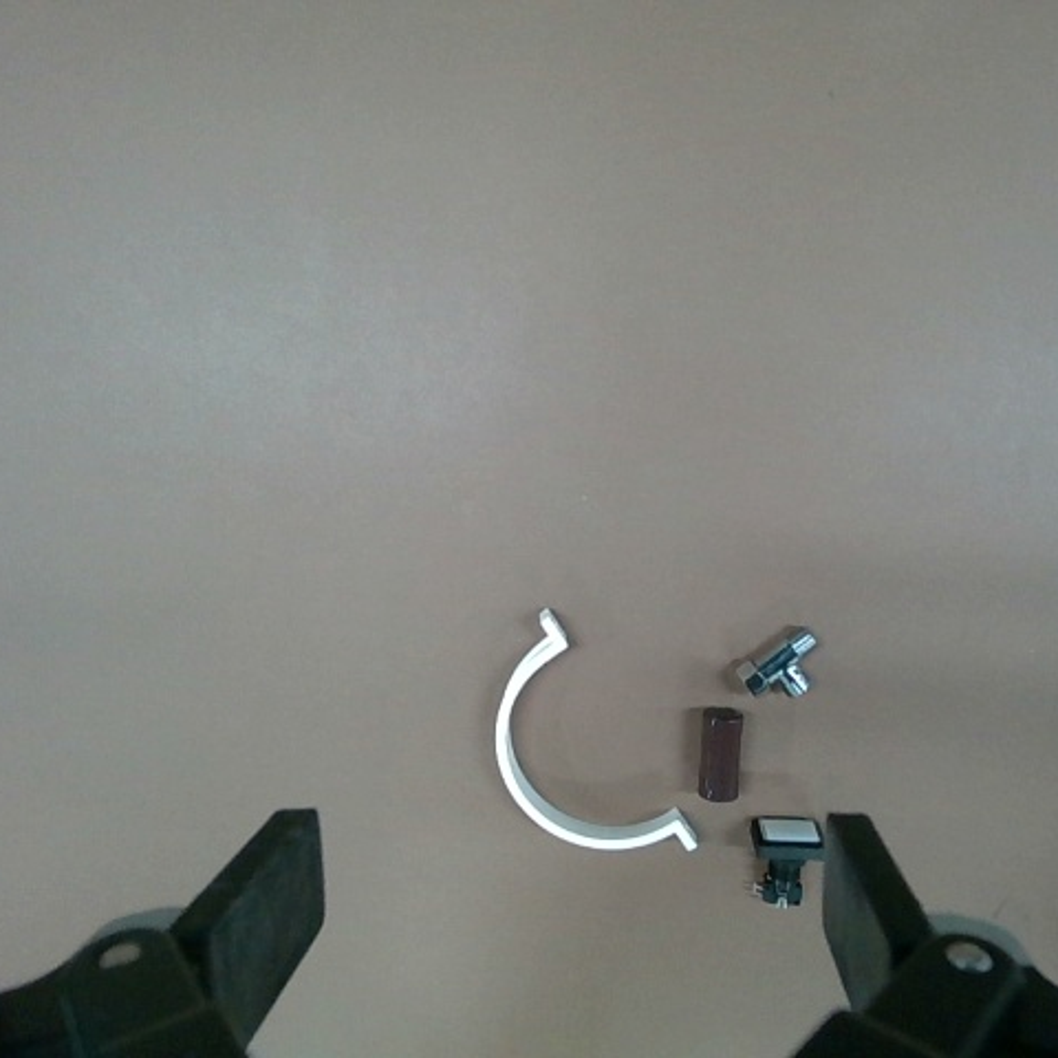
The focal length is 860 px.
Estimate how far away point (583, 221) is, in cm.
57.6
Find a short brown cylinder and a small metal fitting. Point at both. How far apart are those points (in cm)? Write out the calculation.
Short brown cylinder: pixel (719, 765), depth ≈ 59.9 cm
Small metal fitting: pixel (779, 666), depth ≈ 59.8 cm
Gap in the image plane ≈ 8.1 cm
Depth gap = 59.9 - 59.8 = 0.1 cm
Total distance = sqrt(gap in the image plane^2 + depth gap^2) = sqrt(8.1^2 + 0.1^2) = 8.1 cm
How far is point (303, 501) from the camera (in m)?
0.591
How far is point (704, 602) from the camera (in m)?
0.609
